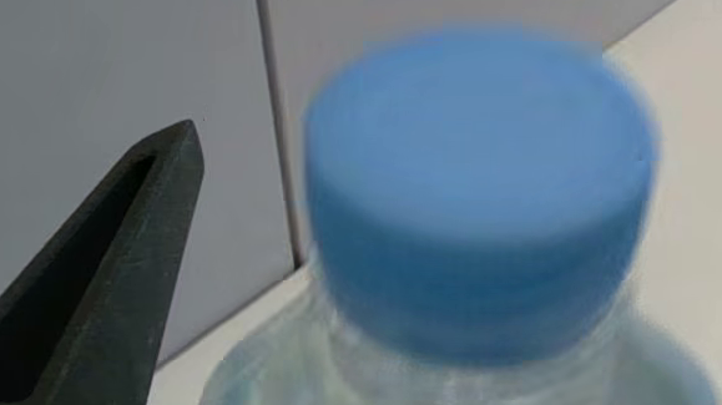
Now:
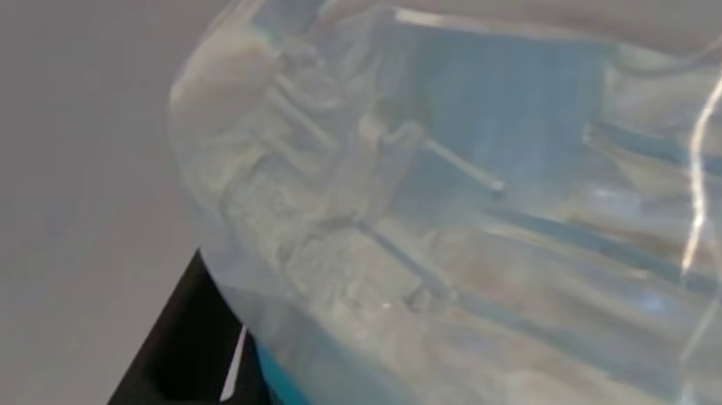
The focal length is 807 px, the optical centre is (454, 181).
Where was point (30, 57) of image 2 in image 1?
out of view
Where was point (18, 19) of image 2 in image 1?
out of view
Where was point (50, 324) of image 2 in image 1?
out of view
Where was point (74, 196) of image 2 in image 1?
out of view
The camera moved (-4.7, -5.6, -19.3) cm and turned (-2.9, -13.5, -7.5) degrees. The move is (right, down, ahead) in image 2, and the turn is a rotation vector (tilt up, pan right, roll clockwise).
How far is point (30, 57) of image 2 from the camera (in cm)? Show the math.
Same point in image 1: out of view, so can't triangulate
Depth ≈ 23.4 cm
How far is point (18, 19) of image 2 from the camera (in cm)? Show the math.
Same point in image 1: out of view, so can't triangulate
Depth ≈ 22.5 cm
